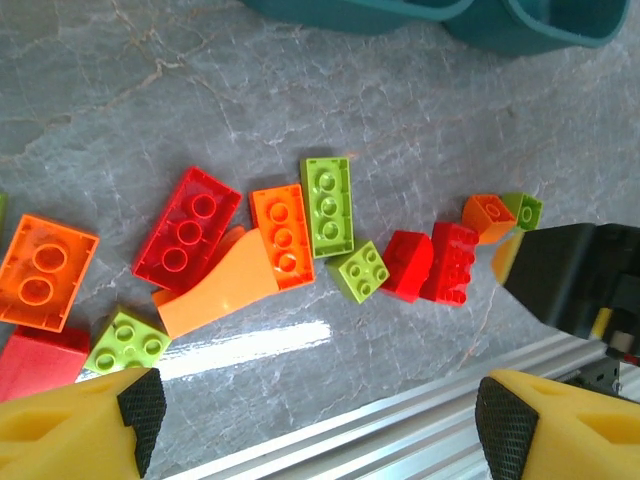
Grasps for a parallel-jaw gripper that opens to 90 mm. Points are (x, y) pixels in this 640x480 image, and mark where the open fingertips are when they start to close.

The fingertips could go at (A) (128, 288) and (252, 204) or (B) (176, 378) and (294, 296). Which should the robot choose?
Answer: A

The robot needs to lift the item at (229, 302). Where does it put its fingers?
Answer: [[116, 270], [265, 239]]

